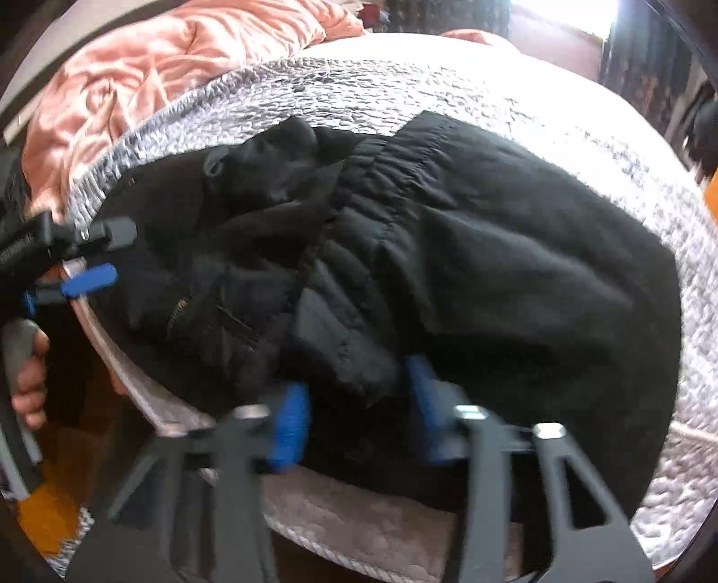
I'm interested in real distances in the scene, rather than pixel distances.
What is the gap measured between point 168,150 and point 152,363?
1.151ft

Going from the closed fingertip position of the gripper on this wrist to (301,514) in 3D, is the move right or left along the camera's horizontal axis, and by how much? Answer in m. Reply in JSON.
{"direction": "left", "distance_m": 0.034}

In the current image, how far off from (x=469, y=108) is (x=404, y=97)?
0.090 meters

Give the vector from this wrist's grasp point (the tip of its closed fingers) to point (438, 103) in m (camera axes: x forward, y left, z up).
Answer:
(0.160, -0.102, 0.287)

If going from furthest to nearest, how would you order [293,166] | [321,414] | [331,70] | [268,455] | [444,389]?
1. [331,70]
2. [293,166]
3. [321,414]
4. [444,389]
5. [268,455]

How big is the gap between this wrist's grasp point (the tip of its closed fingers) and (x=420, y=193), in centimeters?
9.6

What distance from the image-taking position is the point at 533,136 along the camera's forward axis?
24.1 cm

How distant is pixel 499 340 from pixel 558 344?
0.032m

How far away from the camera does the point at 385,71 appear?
386 millimetres

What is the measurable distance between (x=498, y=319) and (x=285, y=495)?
0.486 feet

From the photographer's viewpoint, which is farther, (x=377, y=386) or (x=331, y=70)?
(x=331, y=70)

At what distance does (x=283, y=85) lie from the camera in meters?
0.389

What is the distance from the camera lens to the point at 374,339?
120 millimetres

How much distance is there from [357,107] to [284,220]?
241mm

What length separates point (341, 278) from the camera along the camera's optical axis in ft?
0.410

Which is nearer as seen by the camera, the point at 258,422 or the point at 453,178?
the point at 258,422

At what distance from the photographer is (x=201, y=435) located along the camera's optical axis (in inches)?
2.80

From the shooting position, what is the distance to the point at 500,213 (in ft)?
0.434

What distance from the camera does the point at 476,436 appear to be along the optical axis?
0.069 metres

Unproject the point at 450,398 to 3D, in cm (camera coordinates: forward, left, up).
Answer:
(8.9, -3.2, -3.7)

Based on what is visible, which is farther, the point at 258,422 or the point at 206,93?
the point at 206,93

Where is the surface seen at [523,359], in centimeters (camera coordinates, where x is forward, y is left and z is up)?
(11.0, -7.6, -3.1)

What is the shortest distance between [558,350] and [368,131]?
10.37 inches

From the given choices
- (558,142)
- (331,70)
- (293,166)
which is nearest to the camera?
(293,166)

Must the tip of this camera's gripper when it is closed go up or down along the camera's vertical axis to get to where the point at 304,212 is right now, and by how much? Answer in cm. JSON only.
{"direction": "up", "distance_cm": 8.5}

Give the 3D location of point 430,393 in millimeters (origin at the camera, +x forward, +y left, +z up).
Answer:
(91, -25, -35)

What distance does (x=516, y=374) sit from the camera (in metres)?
0.110
